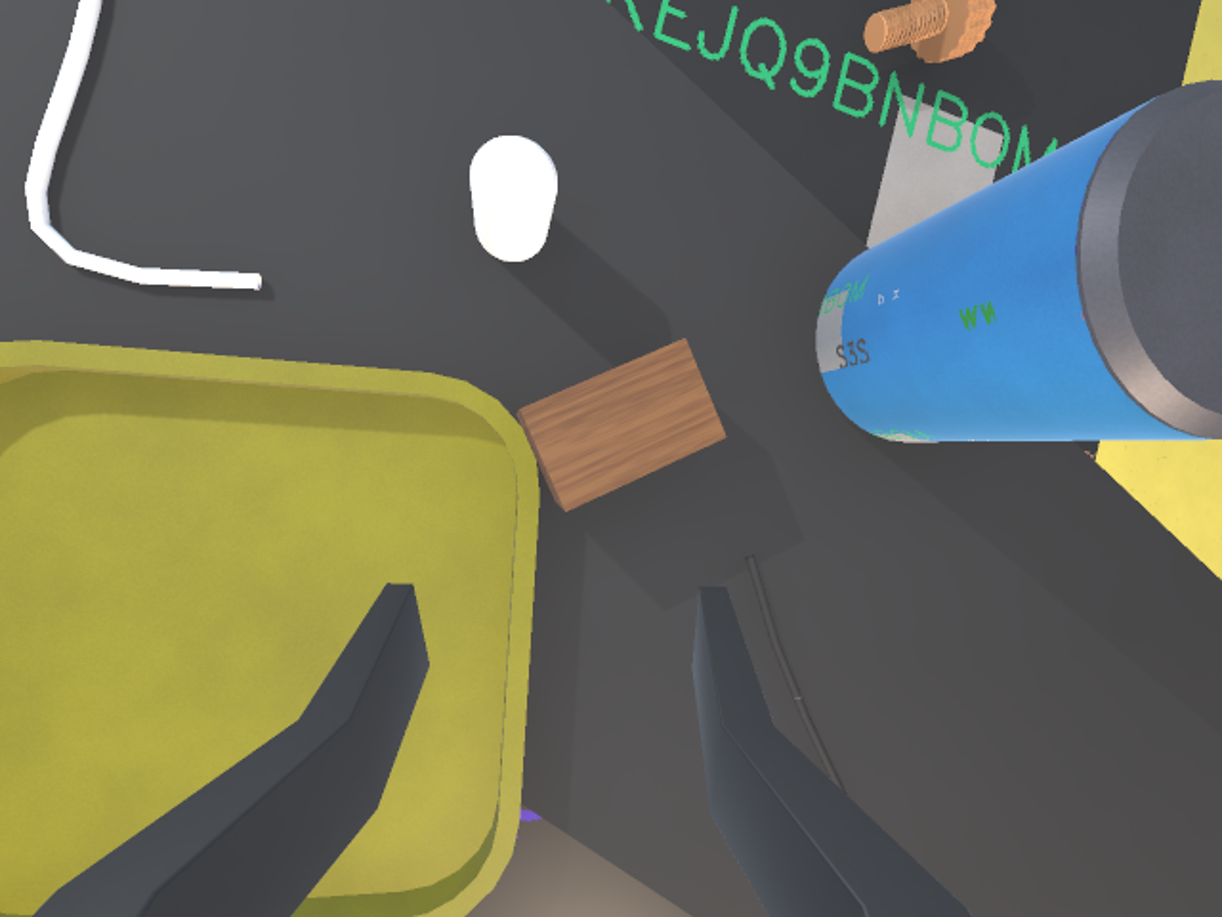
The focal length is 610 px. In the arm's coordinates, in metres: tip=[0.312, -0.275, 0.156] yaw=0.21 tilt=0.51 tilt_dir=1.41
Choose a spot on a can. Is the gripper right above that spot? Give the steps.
Can: pixel (1049, 297)
Going straight down, the gripper lands at: (528, 535)
Error right in the picture ≈ 0.104 m
Error up in the picture ≈ 0.061 m
Picture right, in the arm's axes = (cos(yaw), sin(yaw)) = (cos(0.21), sin(0.21)) = (0.978, 0.208)
Picture up, in the arm's axes = (-sin(yaw), cos(yaw)) = (-0.208, 0.978)
Move = error right × picture right + error up × picture up = 0.104 × (0.978, 0.208) + 0.061 × (-0.208, 0.978) = (0.089, 0.081) m
Goal = tip + move = (0.312, -0.275) + (0.089, 0.081) = (0.401, -0.194) m
Length of the move = √(0.089² + 0.081²) = 0.120 m
Lined up (within 0.02 m)? 0.120 ≥ 0.02, so no
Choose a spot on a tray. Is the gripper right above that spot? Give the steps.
Tray: pixel (247, 597)
Going straight down, the gripper lands at: (528, 535)
Error right in the picture ≈ -0.086 m
Error up in the picture ≈ -0.020 m
Picture right, in the arm's axes = (cos(yaw), sin(yaw)) = (cos(0.21), sin(0.21)) = (0.978, 0.208)
Picture up, in the arm's axes = (-sin(yaw), cos(yaw)) = (-0.208, 0.978)
Move = error right × picture right + error up × picture up = -0.086 × (0.978, 0.208) + (-0.020) × (-0.208, 0.978) = (-0.080, -0.037) m
Goal = tip + move = (0.312, -0.275) + (-0.080, -0.037) = (0.232, -0.312) m
Length of the move = √((-0.080)² + (-0.037)²) = 0.088 m
Lined up (within 0.02 m)? 0.088 ≥ 0.02, so no
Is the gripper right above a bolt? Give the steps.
Bolt: pixel (930, 25)
Going straight down, the gripper lands at: (528, 535)
Error right in the picture ≈ 0.139 m
Error up in the picture ≈ 0.176 m
Picture right, in the arm's axes = (cos(yaw), sin(yaw)) = (cos(0.21), sin(0.21)) = (0.978, 0.208)
Picture up, in the arm's axes = (-sin(yaw), cos(yaw)) = (-0.208, 0.978)
Move = error right × picture right + error up × picture up = 0.139 × (0.978, 0.208) + 0.176 × (-0.208, 0.978) = (0.099, 0.201) m
Goal = tip + move = (0.312, -0.275) + (0.099, 0.201) = (0.411, -0.074) m
Length of the move = √(0.099² + 0.201²) = 0.224 m
Lined up (within 0.02 m)? 0.224 ≥ 0.02, so no
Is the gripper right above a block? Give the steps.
Block: pixel (621, 425)
Going straight down, the gripper lands at: (528, 535)
Error right in the picture ≈ 0.027 m
Error up in the picture ≈ 0.034 m
Picture right, in the arm's axes = (cos(yaw), sin(yaw)) = (cos(0.21), sin(0.21)) = (0.978, 0.208)
Picture up, in the arm's axes = (-sin(yaw), cos(yaw)) = (-0.208, 0.978)
Move = error right × picture right + error up × picture up = 0.027 × (0.978, 0.208) + 0.034 × (-0.208, 0.978) = (0.019, 0.039) m
Goal = tip + move = (0.312, -0.275) + (0.019, 0.039) = (0.331, -0.236) m
Length of the move = √(0.019² + 0.039²) = 0.043 m
Lined up (within 0.02 m)? 0.043 ≥ 0.02, so no
